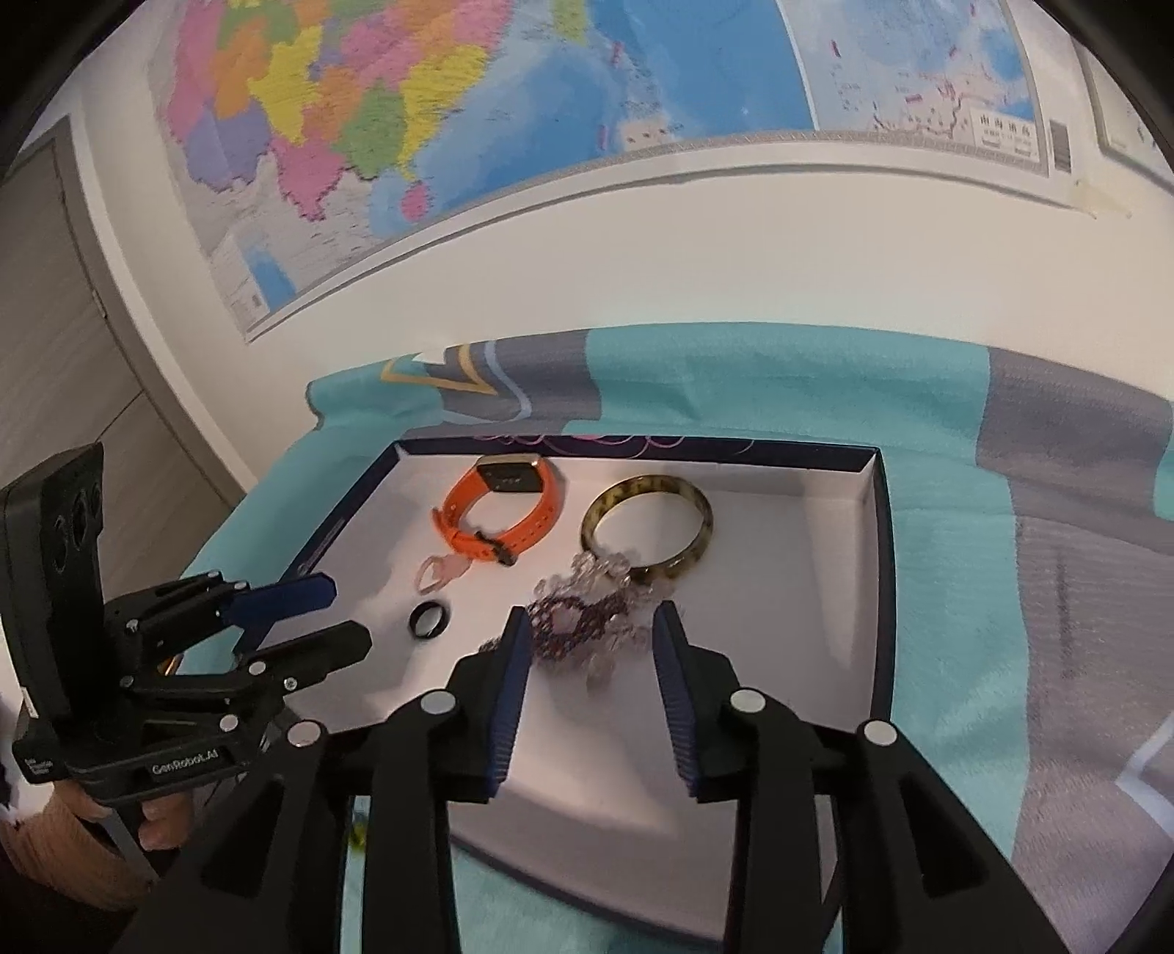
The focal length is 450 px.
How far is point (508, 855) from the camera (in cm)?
12.0
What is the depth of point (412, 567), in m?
0.24
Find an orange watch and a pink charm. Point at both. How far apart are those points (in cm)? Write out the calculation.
Orange watch: at (507, 472), depth ≈ 24.3 cm
Pink charm: at (446, 568), depth ≈ 22.2 cm
Gap in the image plane ≈ 5.8 cm
Depth gap = 24.3 - 22.2 = 2.1 cm
Distance = √(gap in the image plane² + depth gap²) = √(5.8² + 2.1²) = 6.2 cm
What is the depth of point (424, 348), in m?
0.38
